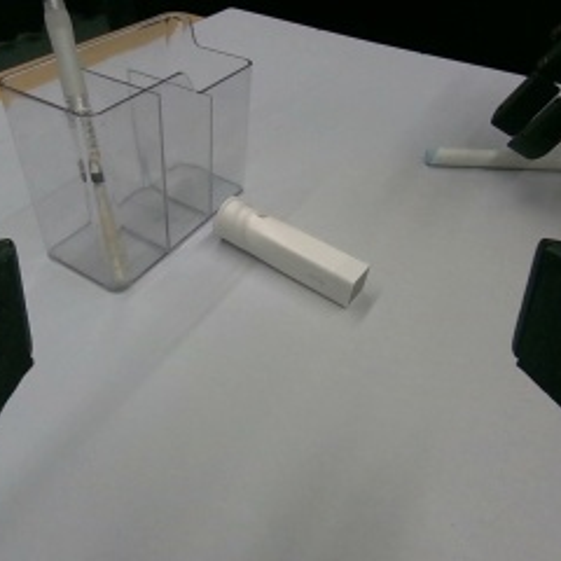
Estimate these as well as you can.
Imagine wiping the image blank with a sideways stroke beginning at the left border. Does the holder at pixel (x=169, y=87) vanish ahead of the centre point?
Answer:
yes
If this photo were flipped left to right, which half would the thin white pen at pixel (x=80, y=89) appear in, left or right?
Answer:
right
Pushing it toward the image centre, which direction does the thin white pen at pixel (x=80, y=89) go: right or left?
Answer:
right
